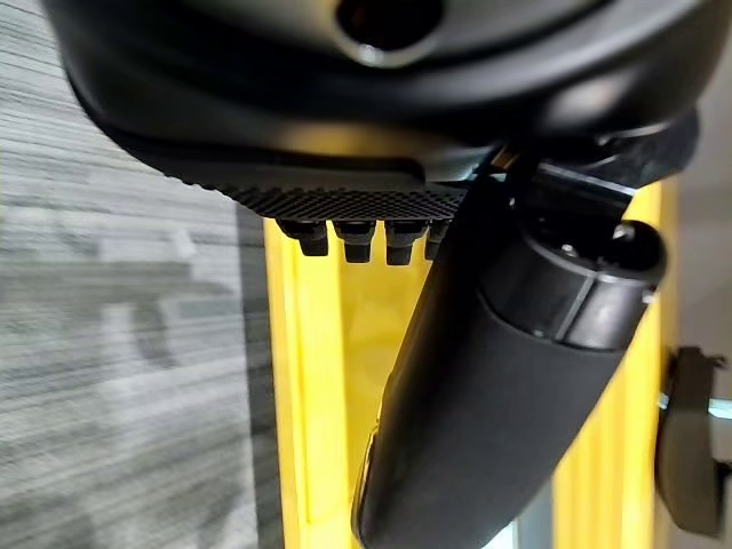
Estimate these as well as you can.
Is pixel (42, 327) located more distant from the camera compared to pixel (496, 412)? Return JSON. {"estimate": true}
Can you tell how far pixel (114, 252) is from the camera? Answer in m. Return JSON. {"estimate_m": 0.489}
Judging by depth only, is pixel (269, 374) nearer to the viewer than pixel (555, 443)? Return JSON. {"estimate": false}
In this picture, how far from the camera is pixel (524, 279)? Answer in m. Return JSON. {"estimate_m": 0.064}
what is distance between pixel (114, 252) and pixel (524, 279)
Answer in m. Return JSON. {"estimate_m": 0.589}
